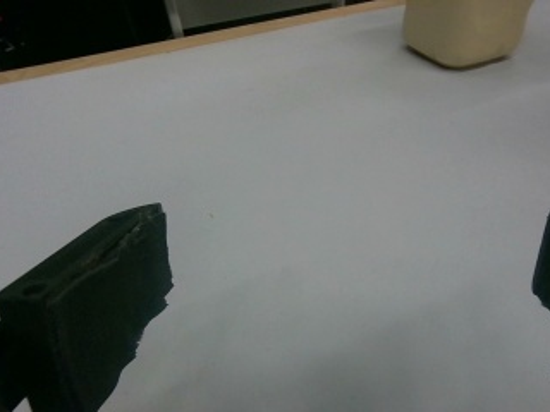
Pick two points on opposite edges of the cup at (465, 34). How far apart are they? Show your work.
True span ≈ 9.7 cm
Edge pixels: (403, 34), (521, 34)
Span in the image = 521 - 403 = 118 px
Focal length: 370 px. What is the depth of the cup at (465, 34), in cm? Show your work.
Depth = focal length * true span / span in the image = 370 * 9.7 / 118 = 30.4 cm
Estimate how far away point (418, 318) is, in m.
0.150
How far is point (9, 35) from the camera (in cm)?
136.5
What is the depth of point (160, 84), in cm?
31.2
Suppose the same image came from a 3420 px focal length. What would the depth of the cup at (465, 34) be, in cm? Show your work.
Depth = focal length * true span / span in the image = 3420 * 9.7 / 118 = 281.1 cm
